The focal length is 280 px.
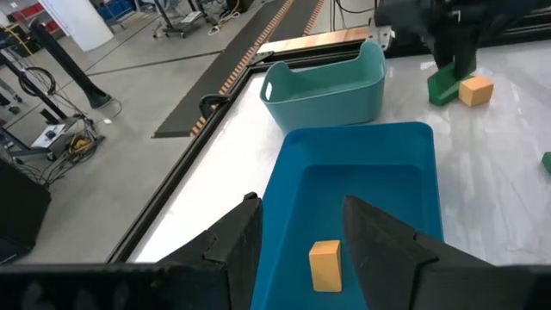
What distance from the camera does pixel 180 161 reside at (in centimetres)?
53.2

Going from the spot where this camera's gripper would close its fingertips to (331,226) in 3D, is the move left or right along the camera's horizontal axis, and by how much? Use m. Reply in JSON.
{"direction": "right", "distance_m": 0.057}

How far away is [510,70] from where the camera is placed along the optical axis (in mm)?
450

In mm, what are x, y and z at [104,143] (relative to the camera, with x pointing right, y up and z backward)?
(-1658, 135, -2647)

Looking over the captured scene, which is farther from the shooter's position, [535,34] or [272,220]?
[535,34]

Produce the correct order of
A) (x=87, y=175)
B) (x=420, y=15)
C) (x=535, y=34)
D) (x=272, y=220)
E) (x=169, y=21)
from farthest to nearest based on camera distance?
(x=169, y=21) → (x=87, y=175) → (x=535, y=34) → (x=272, y=220) → (x=420, y=15)

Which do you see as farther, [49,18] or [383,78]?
[49,18]

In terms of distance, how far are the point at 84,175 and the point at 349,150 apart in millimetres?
2624

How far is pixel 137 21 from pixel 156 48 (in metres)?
1.679

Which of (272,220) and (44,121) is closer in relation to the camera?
(272,220)

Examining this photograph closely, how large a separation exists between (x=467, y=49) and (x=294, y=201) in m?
0.278

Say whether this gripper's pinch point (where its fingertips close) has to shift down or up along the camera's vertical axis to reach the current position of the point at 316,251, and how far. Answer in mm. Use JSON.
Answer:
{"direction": "down", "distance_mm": 83}

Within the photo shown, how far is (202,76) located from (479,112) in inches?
115.57

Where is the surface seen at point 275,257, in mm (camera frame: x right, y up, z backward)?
(-2, -123, -343)

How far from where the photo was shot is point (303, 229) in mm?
363

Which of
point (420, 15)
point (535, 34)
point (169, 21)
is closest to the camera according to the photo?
point (420, 15)

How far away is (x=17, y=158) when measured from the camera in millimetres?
2711

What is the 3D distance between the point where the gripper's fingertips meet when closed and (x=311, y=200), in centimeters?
28.7

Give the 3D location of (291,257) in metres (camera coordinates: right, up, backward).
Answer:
(0.016, -0.122, -0.341)

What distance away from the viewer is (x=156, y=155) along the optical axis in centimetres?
221.5

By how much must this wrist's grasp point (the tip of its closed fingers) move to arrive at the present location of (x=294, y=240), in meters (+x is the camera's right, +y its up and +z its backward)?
(0.010, -0.087, -0.246)

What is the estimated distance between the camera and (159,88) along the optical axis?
3.154m

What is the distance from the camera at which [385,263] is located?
0.237 feet

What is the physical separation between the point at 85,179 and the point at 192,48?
224.6 cm

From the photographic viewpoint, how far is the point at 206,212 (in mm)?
438

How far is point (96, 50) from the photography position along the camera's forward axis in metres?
4.994

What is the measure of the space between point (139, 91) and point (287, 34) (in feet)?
6.114
